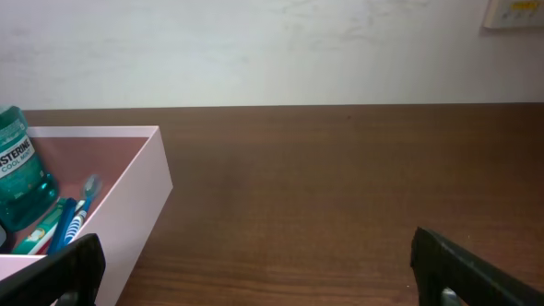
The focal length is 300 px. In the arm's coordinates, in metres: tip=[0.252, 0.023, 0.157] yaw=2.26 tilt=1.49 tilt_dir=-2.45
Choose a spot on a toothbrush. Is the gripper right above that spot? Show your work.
Toothbrush: at (92, 187)
Going straight down, the gripper lands: below the picture
Gap right in the picture ~ -0.213 m
Gap up in the picture ~ 0.246 m
Picture right, in the arm's axes = (cos(yaw), sin(yaw)) = (cos(2.26), sin(2.26)) = (-0.636, 0.772)
Picture up, in the arm's axes = (-sin(yaw), cos(yaw)) = (-0.772, -0.636)
Move = gap right * picture right + gap up * picture up = -0.213 * (-0.636, 0.772) + 0.246 * (-0.772, -0.636) = (-0.054, -0.321) m
Target = tip + move = (0.252, 0.023) + (-0.054, -0.321) = (0.198, -0.298) m
Distance to move = sqrt((-0.054)**2 + (-0.321)**2) = 0.326 m
Lined up (within 0.02 m)? 0.326 >= 0.02, so no
